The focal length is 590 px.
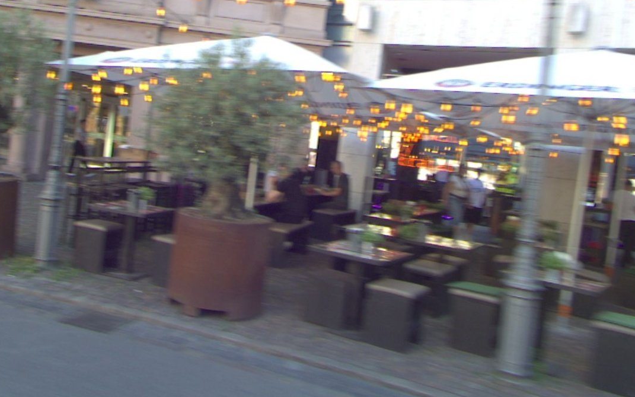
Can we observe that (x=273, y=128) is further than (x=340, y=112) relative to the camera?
No

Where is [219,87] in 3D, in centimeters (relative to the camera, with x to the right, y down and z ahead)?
(-82, -88, 475)

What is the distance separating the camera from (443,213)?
1168 cm

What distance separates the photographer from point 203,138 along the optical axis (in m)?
5.04

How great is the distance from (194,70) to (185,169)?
923 millimetres

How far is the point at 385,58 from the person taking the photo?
14553 mm

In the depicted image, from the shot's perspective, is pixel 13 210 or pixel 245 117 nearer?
pixel 245 117

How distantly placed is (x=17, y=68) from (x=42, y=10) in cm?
792

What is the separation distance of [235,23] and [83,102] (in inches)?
678

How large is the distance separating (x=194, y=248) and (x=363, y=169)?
905 centimetres

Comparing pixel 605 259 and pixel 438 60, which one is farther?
pixel 438 60

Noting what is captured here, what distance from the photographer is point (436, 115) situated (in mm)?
8509

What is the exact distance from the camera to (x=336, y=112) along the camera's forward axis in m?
9.25

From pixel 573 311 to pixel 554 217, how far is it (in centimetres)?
525

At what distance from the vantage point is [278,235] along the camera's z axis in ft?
26.0

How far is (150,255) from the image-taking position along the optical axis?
767 centimetres

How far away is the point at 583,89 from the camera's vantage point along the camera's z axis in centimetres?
511

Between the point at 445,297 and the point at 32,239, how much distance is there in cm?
537

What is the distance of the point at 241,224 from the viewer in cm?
532

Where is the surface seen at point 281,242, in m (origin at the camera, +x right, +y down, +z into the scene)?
(-0.49, 0.56, 7.90)

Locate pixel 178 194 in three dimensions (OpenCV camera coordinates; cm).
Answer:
(-230, -7, 952)

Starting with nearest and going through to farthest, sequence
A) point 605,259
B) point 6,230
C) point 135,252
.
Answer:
point 6,230
point 135,252
point 605,259

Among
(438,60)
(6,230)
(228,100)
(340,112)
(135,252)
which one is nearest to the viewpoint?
(228,100)
